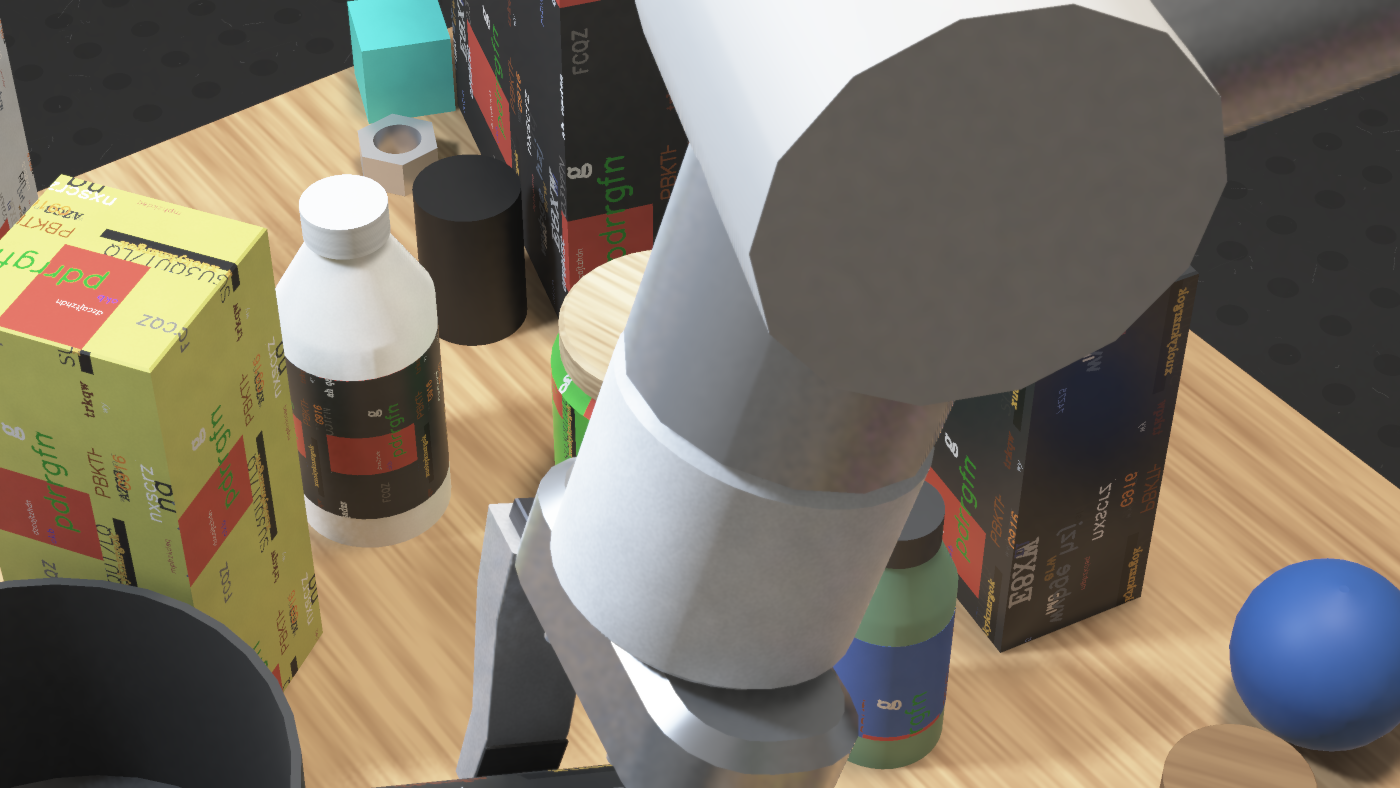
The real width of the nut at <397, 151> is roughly 32 millimeters.
